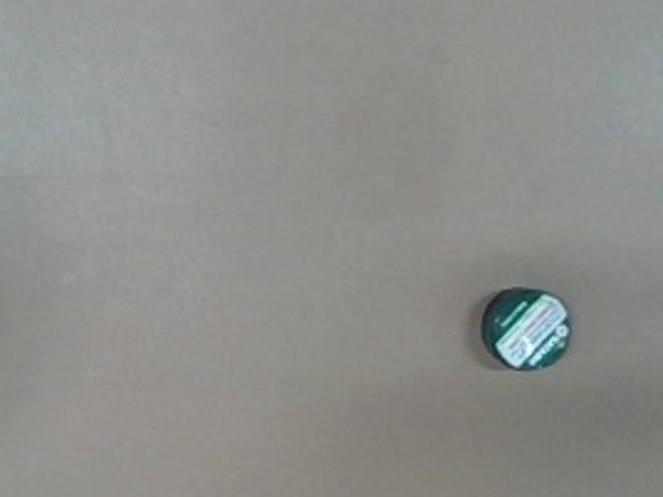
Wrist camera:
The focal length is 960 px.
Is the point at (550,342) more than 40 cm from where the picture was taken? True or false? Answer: True
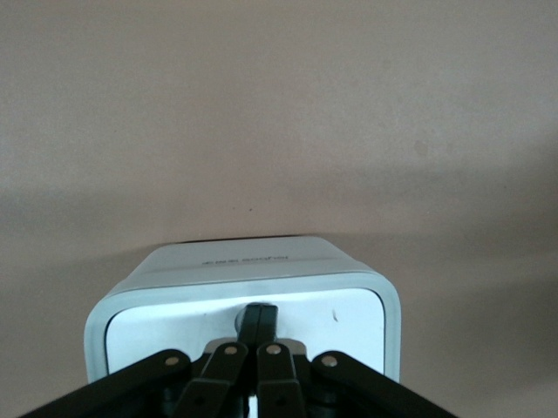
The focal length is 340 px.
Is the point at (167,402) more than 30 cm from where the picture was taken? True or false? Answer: False
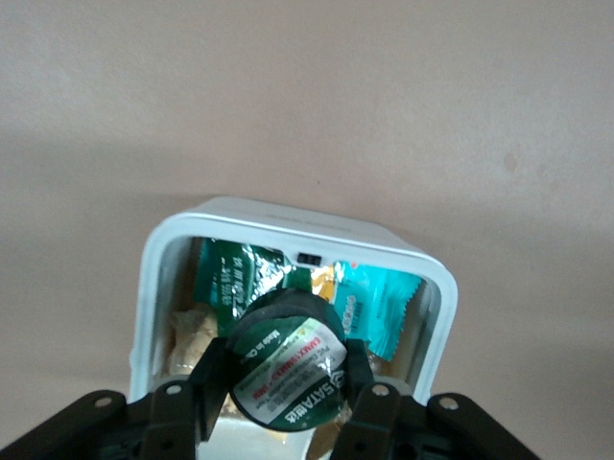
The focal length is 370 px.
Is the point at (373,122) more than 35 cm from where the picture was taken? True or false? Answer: False
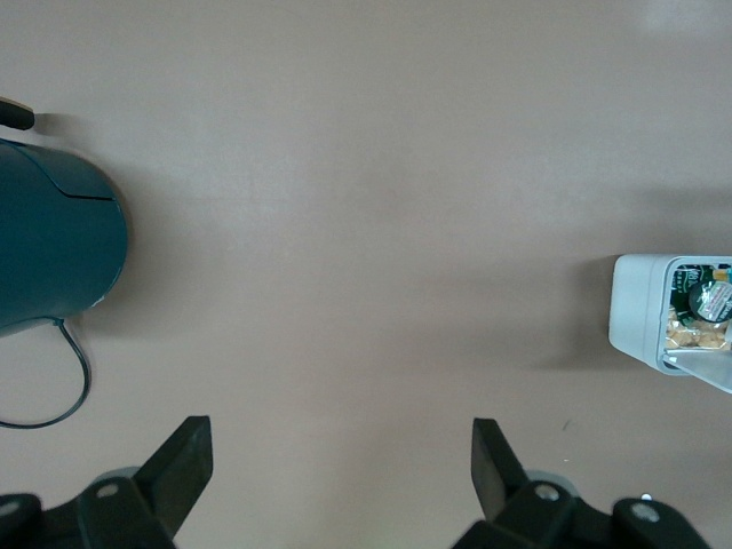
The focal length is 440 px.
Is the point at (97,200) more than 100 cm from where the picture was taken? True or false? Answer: False
